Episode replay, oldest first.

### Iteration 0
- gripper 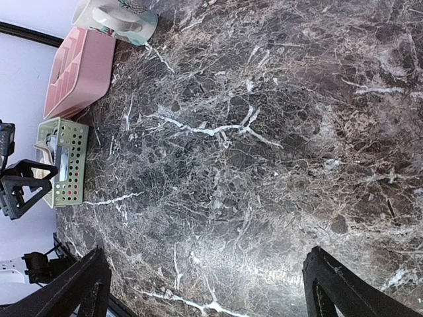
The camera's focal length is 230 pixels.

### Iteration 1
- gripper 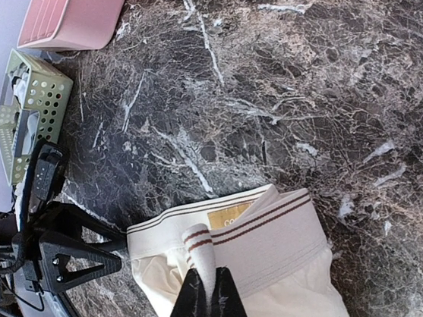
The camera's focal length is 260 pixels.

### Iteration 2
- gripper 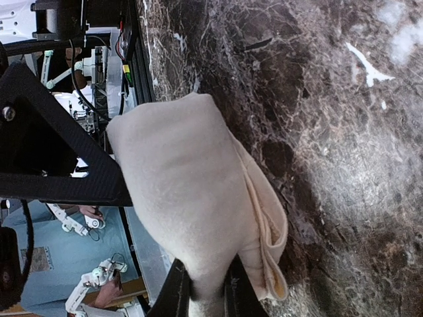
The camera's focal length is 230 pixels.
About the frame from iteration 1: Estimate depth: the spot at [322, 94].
0.160 m
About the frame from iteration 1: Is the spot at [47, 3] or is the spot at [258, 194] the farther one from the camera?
the spot at [47, 3]
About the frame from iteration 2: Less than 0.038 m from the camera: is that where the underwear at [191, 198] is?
no
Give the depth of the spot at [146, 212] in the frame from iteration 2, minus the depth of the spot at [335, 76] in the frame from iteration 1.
-0.074 m
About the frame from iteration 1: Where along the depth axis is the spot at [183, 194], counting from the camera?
0.227 m
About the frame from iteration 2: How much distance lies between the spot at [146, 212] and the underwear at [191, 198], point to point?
0.018 m
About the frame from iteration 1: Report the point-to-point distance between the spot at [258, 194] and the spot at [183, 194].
0.074 m
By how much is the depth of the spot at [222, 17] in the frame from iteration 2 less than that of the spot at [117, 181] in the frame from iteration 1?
0.179 m
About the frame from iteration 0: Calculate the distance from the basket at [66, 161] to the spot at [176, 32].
0.361 m
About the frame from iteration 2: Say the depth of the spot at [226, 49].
0.108 m
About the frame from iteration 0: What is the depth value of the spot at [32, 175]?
0.350 m
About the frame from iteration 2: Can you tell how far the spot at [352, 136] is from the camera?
0.059 m
